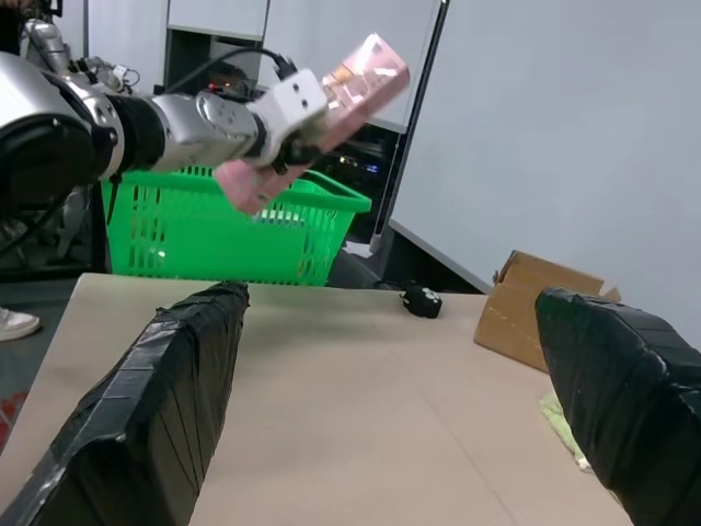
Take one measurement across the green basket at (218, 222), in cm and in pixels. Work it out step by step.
Actual span ~ 32.7 cm
Edges: (112, 217), (346, 230)
Apparent span = sqrt((346 - 112)**2 + (230 - 217)**2) = 234 px
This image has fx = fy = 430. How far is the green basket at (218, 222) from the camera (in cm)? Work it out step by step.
Depth = focal length * actual span / apparent span = 430 * 32.7 / 234 = 60.1 cm
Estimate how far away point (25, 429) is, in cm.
32.7
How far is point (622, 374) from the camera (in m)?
0.070
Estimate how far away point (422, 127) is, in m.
1.163
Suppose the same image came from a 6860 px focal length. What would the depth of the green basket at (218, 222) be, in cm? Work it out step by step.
Depth = focal length * actual span / apparent span = 6860 * 32.7 / 234 = 958.6 cm
